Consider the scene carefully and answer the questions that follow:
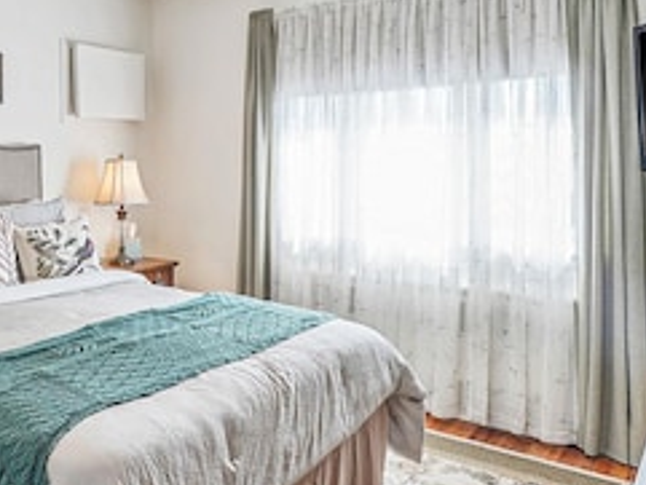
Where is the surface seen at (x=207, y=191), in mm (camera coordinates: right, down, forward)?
(-811, -350, 4733)

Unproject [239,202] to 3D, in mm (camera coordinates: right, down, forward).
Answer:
(-579, -269, 4634)

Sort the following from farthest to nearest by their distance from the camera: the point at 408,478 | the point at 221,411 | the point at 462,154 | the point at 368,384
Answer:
the point at 462,154
the point at 408,478
the point at 368,384
the point at 221,411

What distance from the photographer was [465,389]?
4.07 m

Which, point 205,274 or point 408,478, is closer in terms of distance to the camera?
point 408,478

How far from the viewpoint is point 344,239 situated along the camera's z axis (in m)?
4.25

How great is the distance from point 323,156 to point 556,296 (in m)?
1.41

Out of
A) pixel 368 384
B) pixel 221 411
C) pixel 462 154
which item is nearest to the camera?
pixel 221 411

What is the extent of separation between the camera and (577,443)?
3.79 metres

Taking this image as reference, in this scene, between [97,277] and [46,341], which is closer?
[46,341]

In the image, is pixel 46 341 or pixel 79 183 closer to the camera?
pixel 46 341

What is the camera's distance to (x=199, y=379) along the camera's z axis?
2061mm

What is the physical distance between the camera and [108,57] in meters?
4.45

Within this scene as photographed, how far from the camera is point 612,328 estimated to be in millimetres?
3658

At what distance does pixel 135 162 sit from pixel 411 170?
6.19 feet

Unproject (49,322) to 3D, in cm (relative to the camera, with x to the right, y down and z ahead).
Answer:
(-105, 32, 253)

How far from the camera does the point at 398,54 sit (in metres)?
4.03

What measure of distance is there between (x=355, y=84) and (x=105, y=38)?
173 cm

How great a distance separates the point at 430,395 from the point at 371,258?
791mm

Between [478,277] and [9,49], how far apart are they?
291 cm

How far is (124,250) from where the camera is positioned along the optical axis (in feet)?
14.2

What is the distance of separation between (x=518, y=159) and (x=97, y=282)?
217cm

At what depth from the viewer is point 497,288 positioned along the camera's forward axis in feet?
12.8
